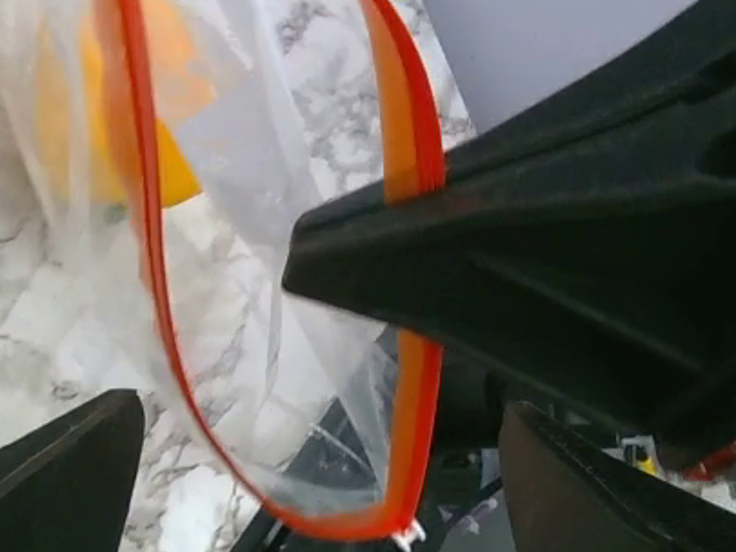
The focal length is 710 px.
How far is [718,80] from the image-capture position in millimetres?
109

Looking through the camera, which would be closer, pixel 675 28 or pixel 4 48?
pixel 675 28

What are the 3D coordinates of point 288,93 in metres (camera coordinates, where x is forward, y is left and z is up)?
(0.464, 0.052, 0.116)

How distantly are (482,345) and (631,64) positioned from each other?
5.8cm

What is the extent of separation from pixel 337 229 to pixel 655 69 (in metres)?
0.059

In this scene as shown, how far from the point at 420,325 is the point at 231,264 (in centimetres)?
26.9

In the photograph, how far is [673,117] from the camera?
0.357 feet

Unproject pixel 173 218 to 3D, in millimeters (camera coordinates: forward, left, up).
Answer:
(369, 101, 29)

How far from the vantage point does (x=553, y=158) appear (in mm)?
118

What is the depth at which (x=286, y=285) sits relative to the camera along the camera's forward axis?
0.462 ft

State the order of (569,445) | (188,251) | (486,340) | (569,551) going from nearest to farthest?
1. (569,551)
2. (569,445)
3. (486,340)
4. (188,251)

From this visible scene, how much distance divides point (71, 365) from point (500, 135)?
245 millimetres

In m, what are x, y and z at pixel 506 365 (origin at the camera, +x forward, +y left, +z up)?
(0.143, -0.028, -0.018)

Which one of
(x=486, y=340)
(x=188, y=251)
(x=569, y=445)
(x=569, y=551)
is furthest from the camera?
(x=188, y=251)

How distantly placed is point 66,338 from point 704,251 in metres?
0.267

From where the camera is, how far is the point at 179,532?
0.335m

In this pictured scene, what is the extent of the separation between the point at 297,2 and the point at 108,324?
274 millimetres

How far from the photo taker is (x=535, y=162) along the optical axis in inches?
4.69

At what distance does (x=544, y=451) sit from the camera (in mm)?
108

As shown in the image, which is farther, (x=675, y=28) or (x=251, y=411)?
(x=251, y=411)

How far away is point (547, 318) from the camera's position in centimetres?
13.8

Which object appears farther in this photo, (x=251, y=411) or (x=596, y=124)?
(x=251, y=411)

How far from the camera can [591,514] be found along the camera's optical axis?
0.278ft
